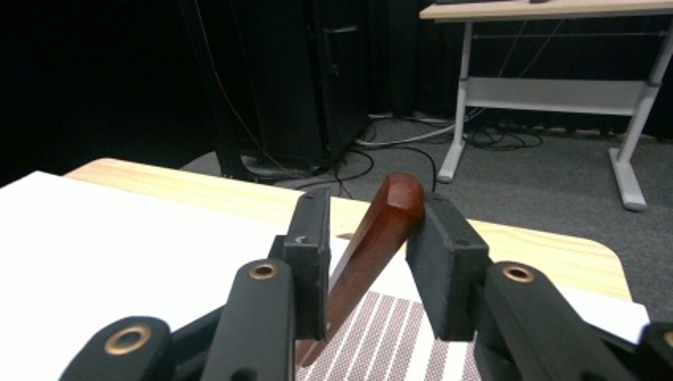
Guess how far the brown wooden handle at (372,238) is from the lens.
9 cm.
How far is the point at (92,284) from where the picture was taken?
34 cm.
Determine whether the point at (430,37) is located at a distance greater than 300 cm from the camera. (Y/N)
N.
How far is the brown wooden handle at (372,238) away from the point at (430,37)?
221 cm.
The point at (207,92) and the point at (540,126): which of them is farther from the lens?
The point at (540,126).
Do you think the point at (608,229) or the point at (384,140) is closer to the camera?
The point at (608,229).
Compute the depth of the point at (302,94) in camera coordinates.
151 cm.
